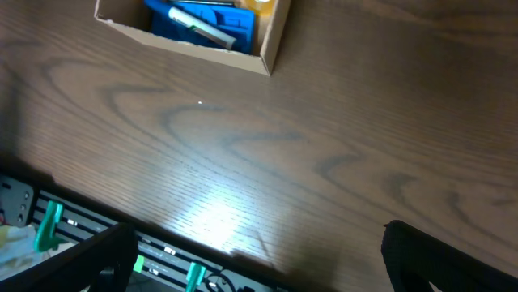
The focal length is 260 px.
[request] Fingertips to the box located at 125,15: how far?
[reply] 336 millimeters
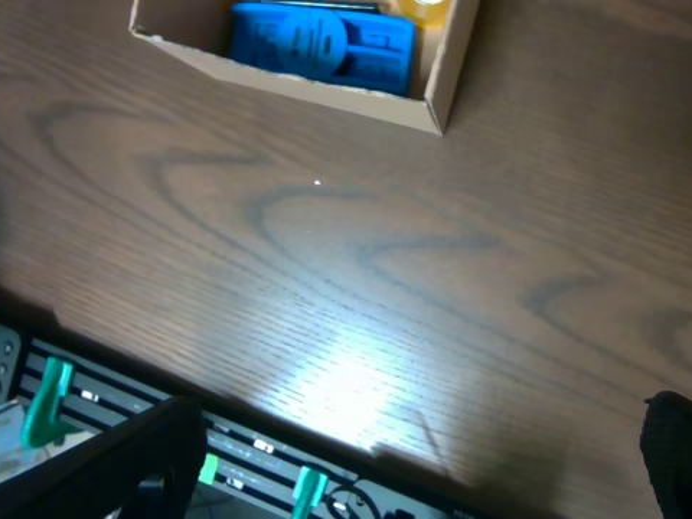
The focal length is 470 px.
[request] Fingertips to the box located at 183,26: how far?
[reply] 335 millimeters
